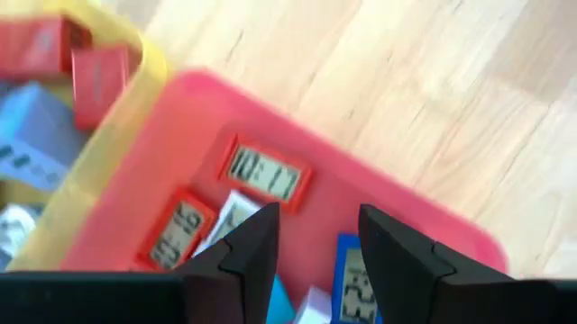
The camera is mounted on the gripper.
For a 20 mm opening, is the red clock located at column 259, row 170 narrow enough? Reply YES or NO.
NO
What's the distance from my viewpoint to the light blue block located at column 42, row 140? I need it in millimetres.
183 mm
